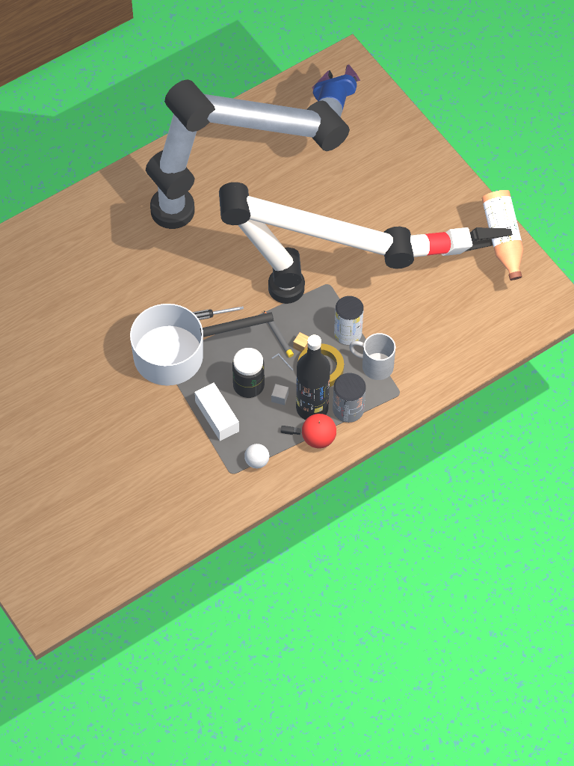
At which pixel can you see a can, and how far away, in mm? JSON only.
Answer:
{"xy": [348, 319], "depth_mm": 5007}

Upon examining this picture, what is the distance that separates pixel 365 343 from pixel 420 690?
1.11m

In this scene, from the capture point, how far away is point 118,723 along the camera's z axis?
18.344ft

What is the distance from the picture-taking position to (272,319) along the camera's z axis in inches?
197.01

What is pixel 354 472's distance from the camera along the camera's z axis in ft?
19.56

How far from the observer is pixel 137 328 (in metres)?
5.06

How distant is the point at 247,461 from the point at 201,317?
16.33 inches

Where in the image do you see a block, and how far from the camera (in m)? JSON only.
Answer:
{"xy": [279, 394], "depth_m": 5.004}

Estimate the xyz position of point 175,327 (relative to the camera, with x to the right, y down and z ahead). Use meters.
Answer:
(-0.266, -0.133, 5.127)

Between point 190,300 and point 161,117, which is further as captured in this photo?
point 161,117

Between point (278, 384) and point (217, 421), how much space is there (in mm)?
177

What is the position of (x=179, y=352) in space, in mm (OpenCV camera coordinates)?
(-254, -72, 5092)

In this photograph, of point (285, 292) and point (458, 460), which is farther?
point (458, 460)

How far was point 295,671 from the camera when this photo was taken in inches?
223.11

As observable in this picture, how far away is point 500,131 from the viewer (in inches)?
257.84

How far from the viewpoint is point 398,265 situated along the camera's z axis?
493.9 centimetres

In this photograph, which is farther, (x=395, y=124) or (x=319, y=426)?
(x=395, y=124)

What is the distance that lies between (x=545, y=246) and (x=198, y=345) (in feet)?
5.27

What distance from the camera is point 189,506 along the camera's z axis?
4897 mm
